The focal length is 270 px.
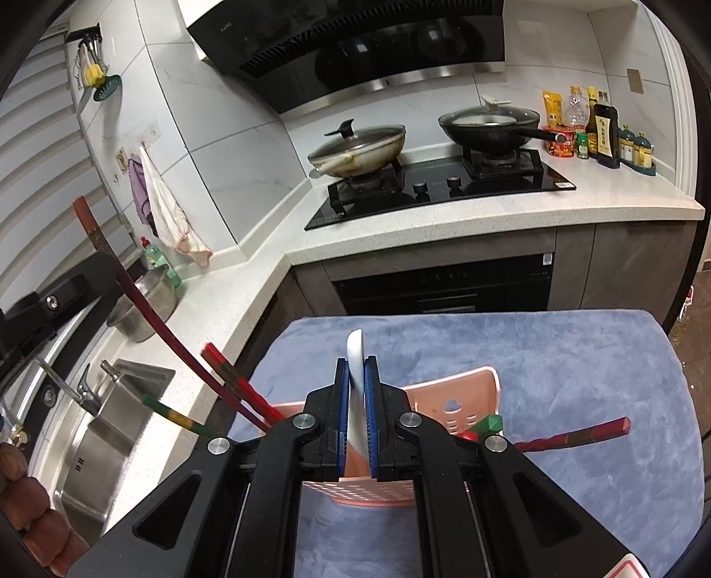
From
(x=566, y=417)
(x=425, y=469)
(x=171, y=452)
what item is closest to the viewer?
(x=425, y=469)

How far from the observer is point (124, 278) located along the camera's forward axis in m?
0.095

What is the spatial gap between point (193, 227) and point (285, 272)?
335 mm

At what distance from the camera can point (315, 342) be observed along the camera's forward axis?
1.585ft

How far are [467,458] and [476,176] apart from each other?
31.06 inches

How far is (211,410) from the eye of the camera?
41.4 centimetres

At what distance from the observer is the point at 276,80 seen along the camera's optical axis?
2.366 ft

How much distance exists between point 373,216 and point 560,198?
0.484 meters

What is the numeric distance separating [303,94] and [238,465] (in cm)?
110.5

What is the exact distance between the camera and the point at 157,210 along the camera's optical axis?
0.618 m

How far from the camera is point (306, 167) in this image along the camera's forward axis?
3.649 ft

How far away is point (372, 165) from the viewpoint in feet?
2.352

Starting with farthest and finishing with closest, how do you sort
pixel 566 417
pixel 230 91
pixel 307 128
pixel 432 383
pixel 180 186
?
1. pixel 307 128
2. pixel 230 91
3. pixel 180 186
4. pixel 566 417
5. pixel 432 383

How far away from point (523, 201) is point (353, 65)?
2.346 ft

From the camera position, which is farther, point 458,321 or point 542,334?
point 458,321

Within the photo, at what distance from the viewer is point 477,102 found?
775 mm

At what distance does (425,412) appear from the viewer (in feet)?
0.679

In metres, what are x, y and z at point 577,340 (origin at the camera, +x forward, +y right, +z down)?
(0.289, 0.306, 0.058)

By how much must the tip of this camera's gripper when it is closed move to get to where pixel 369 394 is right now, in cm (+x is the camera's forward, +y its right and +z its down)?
(-3.5, 0.3, -0.2)

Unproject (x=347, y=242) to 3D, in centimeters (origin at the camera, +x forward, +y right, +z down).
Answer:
(64.0, -2.3, -13.1)

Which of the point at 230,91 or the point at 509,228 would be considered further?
the point at 230,91

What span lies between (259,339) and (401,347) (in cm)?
32.3

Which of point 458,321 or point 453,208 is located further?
point 453,208

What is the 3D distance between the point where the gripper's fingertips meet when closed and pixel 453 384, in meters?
0.092

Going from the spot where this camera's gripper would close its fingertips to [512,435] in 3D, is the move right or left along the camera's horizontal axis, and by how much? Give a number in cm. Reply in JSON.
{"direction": "right", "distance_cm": 17.1}

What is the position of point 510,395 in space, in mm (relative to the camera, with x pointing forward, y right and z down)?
(282, 186, 116)

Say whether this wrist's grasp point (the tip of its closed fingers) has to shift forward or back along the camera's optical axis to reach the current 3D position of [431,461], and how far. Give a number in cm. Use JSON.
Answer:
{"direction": "back", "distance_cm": 6.8}
